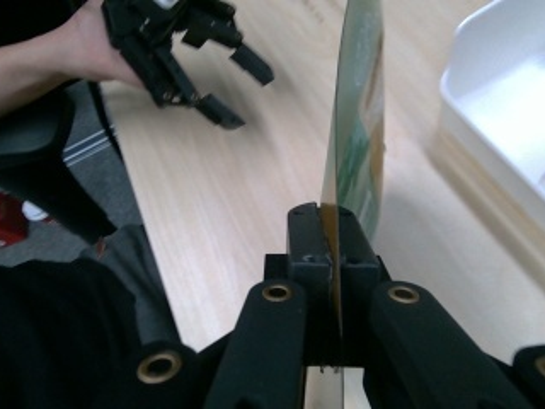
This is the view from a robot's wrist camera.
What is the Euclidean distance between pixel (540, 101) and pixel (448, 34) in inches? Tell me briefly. 4.3 inches
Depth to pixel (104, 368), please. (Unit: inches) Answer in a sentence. I'd say 14.3 inches.
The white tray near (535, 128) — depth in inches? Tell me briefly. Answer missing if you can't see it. Around 11.9 inches.
